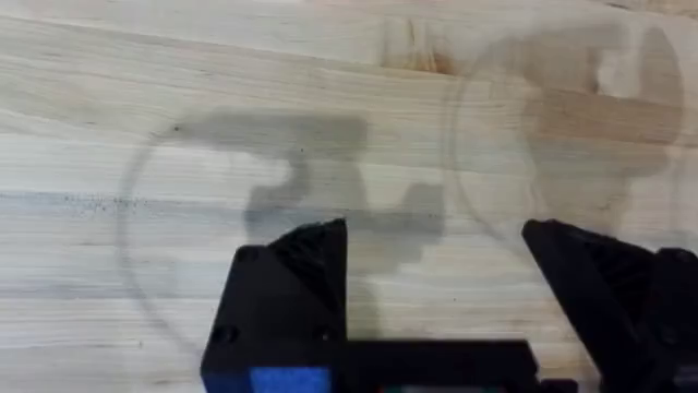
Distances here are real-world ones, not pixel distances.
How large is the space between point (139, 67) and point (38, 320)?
0.236 m

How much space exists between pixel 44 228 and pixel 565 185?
50.0 centimetres

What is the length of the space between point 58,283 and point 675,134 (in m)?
0.641

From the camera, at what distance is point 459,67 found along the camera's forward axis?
387 mm

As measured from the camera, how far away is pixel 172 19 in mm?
336

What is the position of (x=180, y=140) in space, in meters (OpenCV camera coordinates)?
(-0.145, -0.053, 0.349)

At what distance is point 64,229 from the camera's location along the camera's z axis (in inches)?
13.43

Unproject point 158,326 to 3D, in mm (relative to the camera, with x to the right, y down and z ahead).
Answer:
(-172, 116, 365)

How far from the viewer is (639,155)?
436 mm

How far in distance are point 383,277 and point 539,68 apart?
264mm

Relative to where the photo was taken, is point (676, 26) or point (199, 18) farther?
point (676, 26)

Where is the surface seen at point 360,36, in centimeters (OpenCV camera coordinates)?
(1.3, -15.1, 36.7)

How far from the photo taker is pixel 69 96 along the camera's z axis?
0.329 metres

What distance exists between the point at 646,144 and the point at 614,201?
0.071 m

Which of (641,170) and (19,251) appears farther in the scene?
(641,170)

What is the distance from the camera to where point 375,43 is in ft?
1.213

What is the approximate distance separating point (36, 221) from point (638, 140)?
0.596 meters

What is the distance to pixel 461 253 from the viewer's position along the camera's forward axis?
16.23 inches

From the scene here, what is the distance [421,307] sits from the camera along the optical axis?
411 millimetres

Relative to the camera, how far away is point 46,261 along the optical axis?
0.341 m
